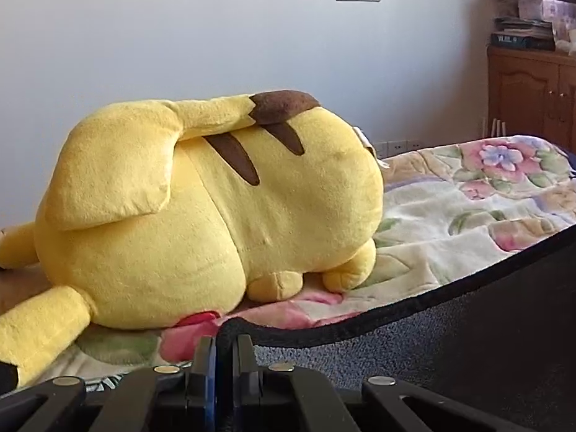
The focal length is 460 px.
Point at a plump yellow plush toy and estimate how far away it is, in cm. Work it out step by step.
Position in the image: (173, 211)
Edge pixels: (104, 107), (171, 325)
Apparent span = sqrt((171 - 104)**2 + (325 - 107)**2) = 228 px
Real span ~ 22.1 cm
Depth = focal length * real span / apparent span = 460 * 22.1 / 228 = 44.6 cm
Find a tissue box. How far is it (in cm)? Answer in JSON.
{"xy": [565, 15], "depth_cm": 116.2}
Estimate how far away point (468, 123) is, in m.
1.591
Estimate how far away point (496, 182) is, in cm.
71.8
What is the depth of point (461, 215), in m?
0.628
